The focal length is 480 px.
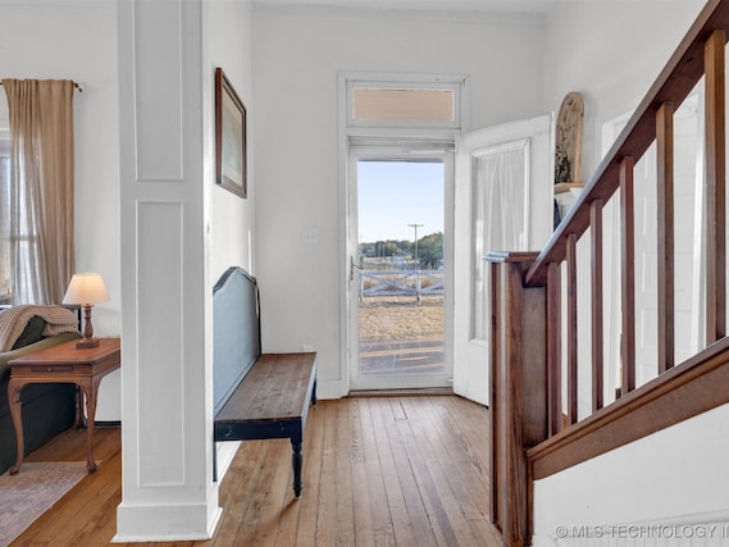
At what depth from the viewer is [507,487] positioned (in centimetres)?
159

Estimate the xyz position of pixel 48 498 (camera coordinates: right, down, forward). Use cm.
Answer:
(-146, 104, 228)

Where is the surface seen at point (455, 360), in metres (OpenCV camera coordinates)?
(0.72, 0.69, 3.79)

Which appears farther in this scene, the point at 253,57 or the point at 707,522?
the point at 253,57

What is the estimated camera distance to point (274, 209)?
364cm

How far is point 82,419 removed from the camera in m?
3.21

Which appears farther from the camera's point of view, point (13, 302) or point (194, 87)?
point (13, 302)

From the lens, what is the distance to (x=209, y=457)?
2023 mm

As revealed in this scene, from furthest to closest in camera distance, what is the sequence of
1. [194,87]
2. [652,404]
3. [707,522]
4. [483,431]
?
[483,431], [194,87], [652,404], [707,522]

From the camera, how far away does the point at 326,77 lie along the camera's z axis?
3.62m

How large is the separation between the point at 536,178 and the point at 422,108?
1.10 m

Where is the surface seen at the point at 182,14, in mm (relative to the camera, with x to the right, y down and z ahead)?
(-704, -1004, 1901)

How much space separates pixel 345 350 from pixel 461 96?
2.14 meters

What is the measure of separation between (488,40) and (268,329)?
2777 millimetres

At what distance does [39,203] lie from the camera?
316cm

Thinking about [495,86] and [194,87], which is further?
[495,86]

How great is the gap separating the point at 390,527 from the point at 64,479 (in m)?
1.68

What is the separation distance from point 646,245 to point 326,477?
215 centimetres

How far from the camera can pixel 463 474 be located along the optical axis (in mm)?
2450

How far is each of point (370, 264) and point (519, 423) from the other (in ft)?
7.84

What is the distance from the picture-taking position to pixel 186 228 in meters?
1.95

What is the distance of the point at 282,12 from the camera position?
3554 millimetres

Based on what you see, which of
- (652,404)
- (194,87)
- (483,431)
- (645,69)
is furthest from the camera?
(483,431)
